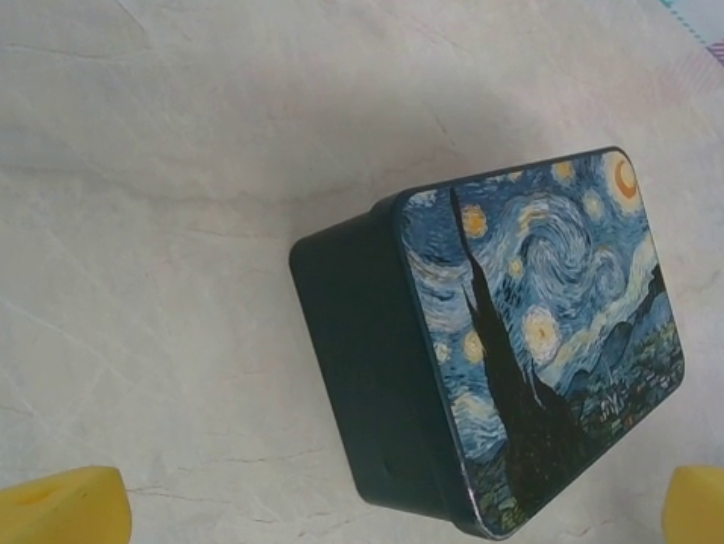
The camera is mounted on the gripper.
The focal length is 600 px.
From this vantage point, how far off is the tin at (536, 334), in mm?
The tin at (536, 334) sits about 234 mm away.
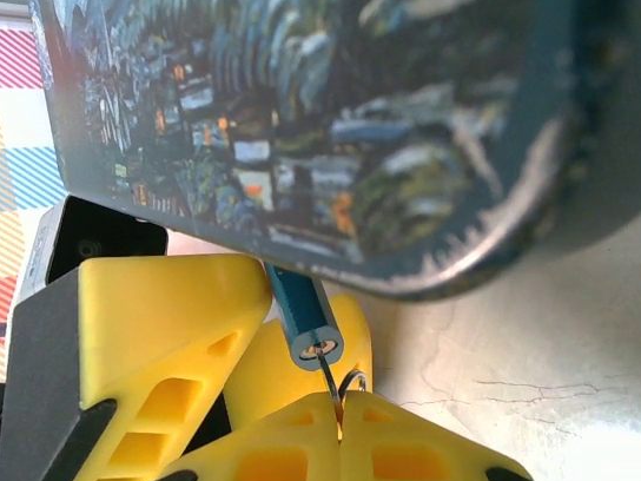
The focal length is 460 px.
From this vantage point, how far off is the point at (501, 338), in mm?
The point at (501, 338) sits about 111 mm away.
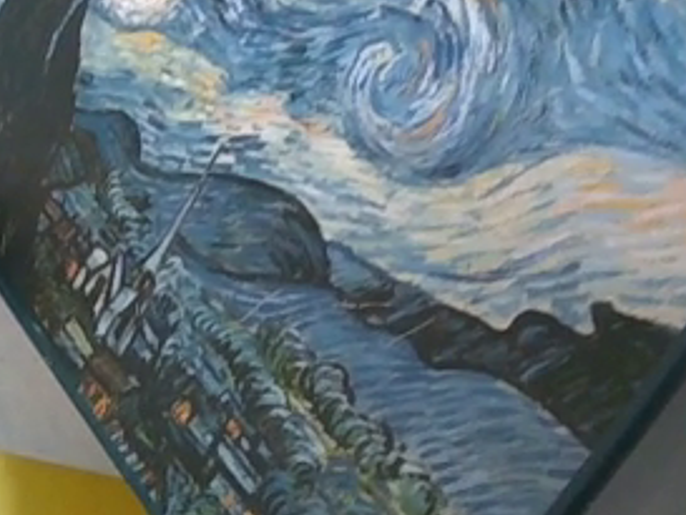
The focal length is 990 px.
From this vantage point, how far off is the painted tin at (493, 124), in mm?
The painted tin at (493, 124) sits about 116 mm away.
